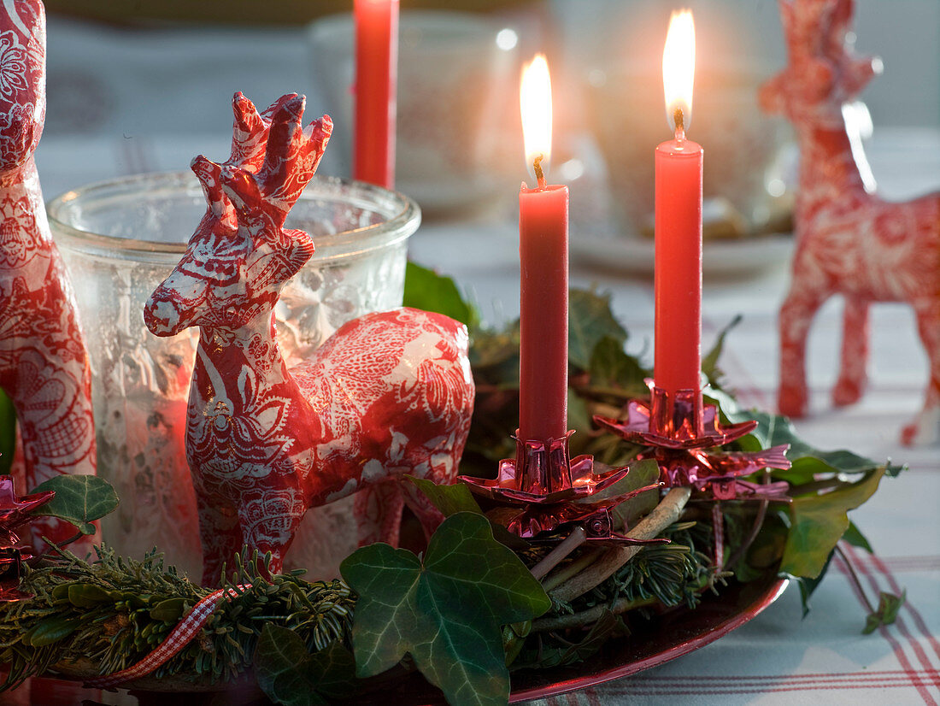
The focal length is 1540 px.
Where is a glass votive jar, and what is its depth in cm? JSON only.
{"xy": [160, 369], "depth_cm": 43.4}
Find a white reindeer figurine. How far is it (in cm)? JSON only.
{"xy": [309, 403], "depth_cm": 40.6}
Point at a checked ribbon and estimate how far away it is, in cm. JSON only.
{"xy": [171, 640], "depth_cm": 37.1}
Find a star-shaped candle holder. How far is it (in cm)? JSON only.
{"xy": [555, 493], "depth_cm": 39.8}
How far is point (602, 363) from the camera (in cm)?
53.7
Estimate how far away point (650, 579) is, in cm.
41.3
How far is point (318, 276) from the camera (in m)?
0.44
